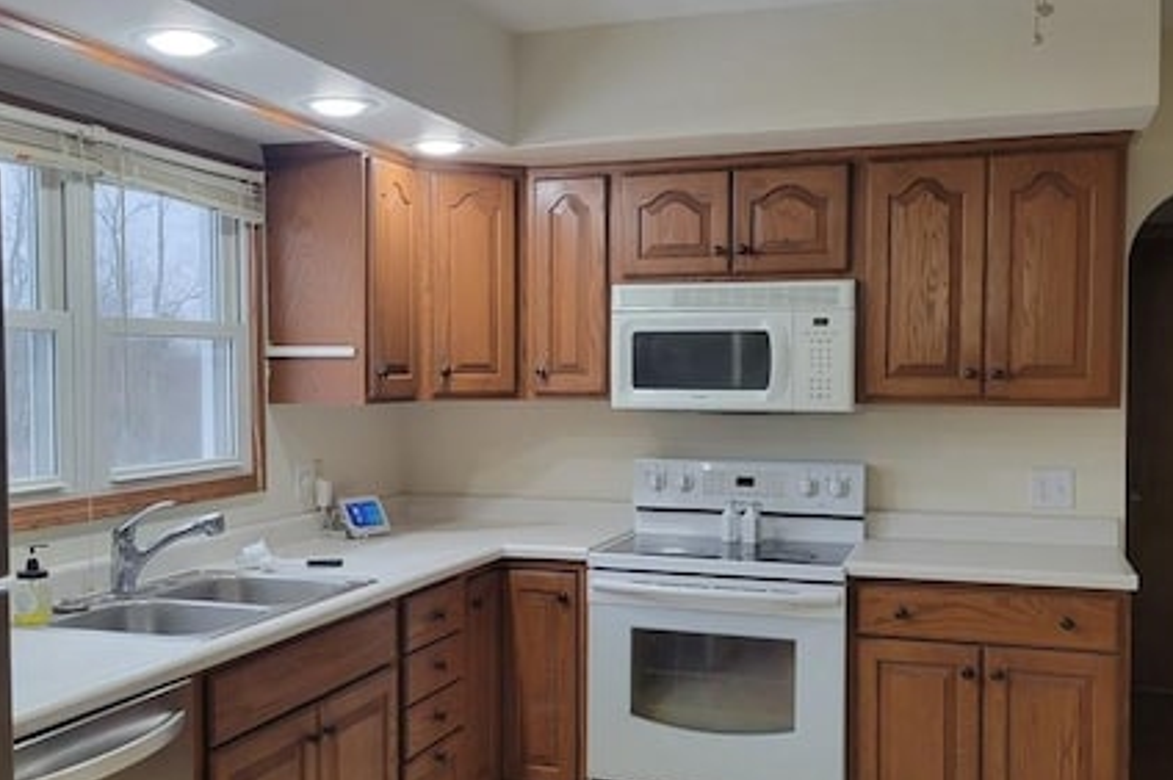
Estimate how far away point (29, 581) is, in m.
2.73
